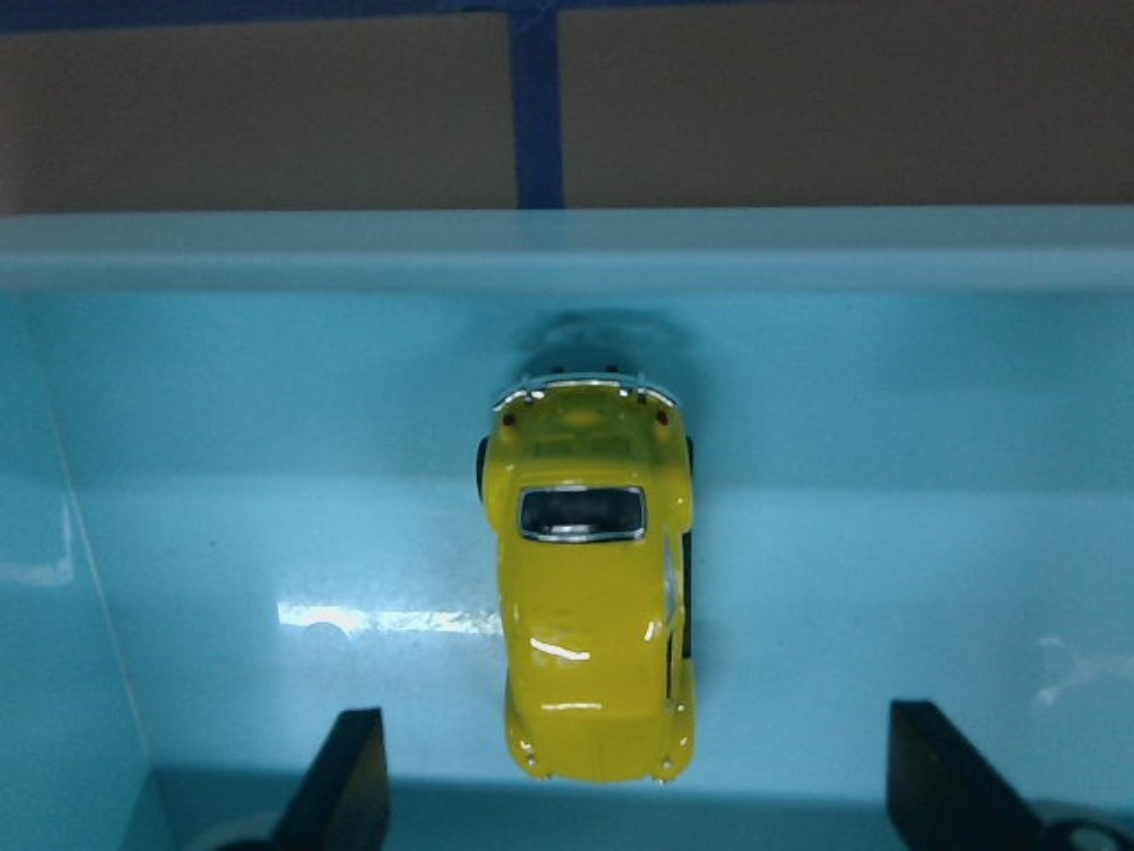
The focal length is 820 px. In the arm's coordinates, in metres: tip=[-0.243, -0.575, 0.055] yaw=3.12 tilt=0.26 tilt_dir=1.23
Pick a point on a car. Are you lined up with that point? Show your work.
Car: pixel (585, 460)
Where the gripper would land: (634, 663)
Error right in the image ≈ -0.011 m
Error up in the image ≈ 0.048 m
Image right, in the arm's axes = (cos(yaw), sin(yaw)) = (cos(3.12), sin(3.12)) = (-1.000, 0.022)
Image up, in the arm's axes = (-sin(yaw), cos(yaw)) = (-0.022, -1.000)
Move = error right × image right + error up × image up = -0.011 × (-1.000, 0.022) + 0.048 × (-0.022, -1.000) = (0.010, -0.048) m
New position = tip + move = (-0.243, -0.575) + (0.010, -0.048) = (-0.233, -0.623) m
Distance to move = √(0.010² + (-0.048)²) = 0.049 m
Lined up (within 0.02 m)? 0.049 ≥ 0.02, so no
